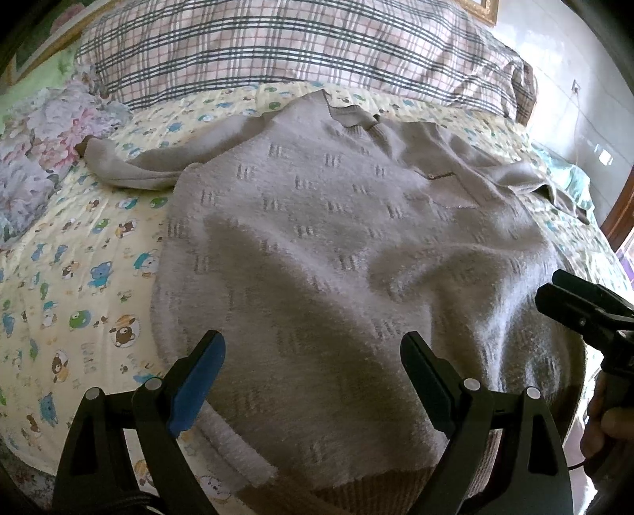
<question>Find the distance between the spot at pixel (180, 226) and the camera.</question>
<answer>About 21 cm</answer>
<question>Find the distance between the spot at pixel (389, 410) and the camera.</question>
<answer>About 13 cm</answer>
<question>Find the distance between the spot at pixel (308, 138) and the camera.</question>
<answer>About 29 cm</answer>
<question>Find the distance between the spot at pixel (273, 462) and the camera.</question>
<answer>About 11 cm</answer>
<question>Find the distance between the spot at pixel (188, 246) and the camera.</question>
<answer>About 20 cm</answer>
<question>Find the distance between the spot at pixel (335, 164) and the camera.</question>
<answer>About 28 cm</answer>
